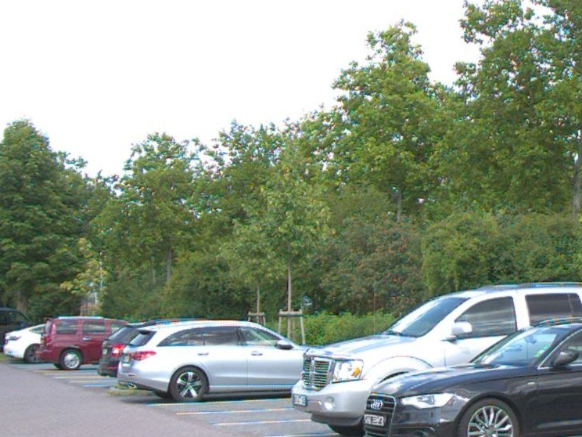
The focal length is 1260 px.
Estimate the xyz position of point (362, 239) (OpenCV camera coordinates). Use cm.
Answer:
(234, 64, 4162)

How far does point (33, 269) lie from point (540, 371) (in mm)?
50601

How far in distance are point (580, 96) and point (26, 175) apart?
28553 mm

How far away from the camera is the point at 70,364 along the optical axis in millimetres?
39816

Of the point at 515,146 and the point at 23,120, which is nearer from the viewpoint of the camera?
the point at 515,146

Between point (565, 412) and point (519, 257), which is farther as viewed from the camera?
point (519, 257)

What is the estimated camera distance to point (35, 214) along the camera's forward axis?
59627 mm

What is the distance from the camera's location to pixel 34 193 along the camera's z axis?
197ft

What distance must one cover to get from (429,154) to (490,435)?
4444cm

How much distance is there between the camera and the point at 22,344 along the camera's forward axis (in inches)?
1851

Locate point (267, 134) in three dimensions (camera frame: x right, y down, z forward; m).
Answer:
(-1.27, -4.49, 72.31)

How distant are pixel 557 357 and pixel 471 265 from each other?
18.7 metres

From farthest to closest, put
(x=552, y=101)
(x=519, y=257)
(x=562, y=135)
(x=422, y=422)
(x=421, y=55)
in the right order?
1. (x=421, y=55)
2. (x=562, y=135)
3. (x=552, y=101)
4. (x=519, y=257)
5. (x=422, y=422)

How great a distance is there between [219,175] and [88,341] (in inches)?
1308

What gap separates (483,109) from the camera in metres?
42.9

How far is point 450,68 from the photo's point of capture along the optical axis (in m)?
43.8

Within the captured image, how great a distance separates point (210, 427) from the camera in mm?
18754

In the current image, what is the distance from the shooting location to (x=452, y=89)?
1888 inches

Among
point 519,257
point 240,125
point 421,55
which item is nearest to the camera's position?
point 519,257

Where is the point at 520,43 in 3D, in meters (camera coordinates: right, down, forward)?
(7.71, -5.63, 42.35)

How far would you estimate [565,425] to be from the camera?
12.9 m

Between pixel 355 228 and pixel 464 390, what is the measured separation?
2741 centimetres

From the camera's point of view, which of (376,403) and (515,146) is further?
(515,146)
